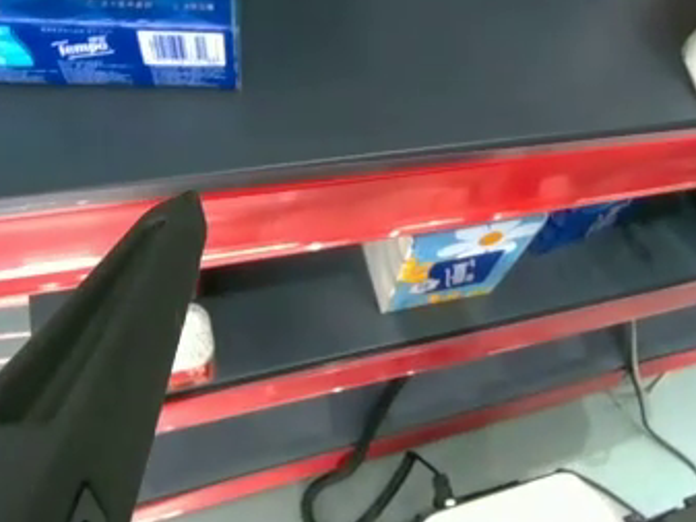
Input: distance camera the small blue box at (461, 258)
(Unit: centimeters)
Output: 66.4cm
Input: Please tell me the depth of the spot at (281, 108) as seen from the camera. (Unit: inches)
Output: 14.5in
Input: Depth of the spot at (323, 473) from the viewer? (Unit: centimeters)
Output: 117.0cm
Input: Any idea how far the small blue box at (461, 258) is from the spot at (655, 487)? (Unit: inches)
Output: 34.1in
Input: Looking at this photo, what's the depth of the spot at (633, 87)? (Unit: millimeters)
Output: 409mm
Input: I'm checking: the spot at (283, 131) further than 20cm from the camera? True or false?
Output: True
